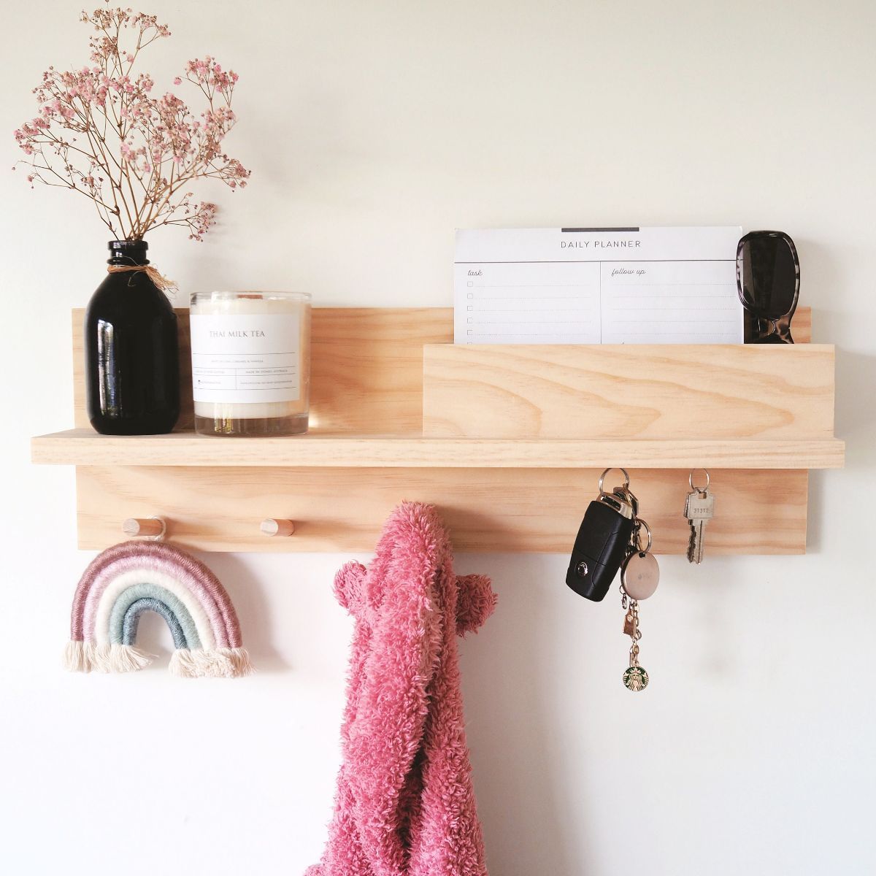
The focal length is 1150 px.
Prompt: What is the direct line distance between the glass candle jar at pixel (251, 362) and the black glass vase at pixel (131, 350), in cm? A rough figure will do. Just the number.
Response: 10

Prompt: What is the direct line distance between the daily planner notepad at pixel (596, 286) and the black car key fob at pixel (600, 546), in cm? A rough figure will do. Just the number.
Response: 20

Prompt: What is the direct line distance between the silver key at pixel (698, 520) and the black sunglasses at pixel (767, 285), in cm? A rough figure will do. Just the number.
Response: 18

